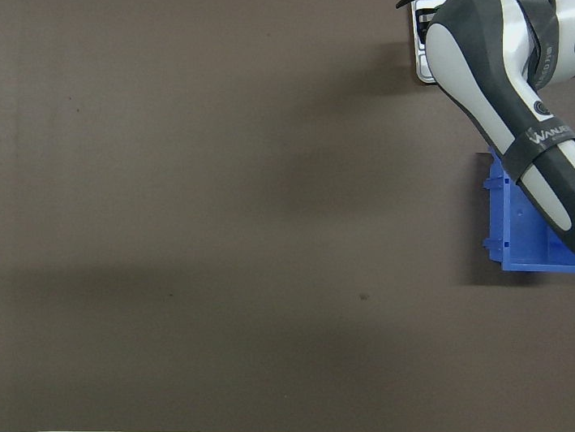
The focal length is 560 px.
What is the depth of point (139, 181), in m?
0.849
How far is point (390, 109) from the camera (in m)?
0.860
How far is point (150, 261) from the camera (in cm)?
84.0
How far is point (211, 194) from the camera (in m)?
0.847
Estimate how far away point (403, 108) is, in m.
0.863
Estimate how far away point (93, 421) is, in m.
0.817
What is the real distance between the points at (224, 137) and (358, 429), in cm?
47.8
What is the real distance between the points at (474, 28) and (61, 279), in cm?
67.5
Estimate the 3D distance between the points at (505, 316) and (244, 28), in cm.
59.7
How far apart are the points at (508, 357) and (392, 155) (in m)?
0.349
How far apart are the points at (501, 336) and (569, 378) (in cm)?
11.5
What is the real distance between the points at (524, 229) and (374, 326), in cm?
27.2
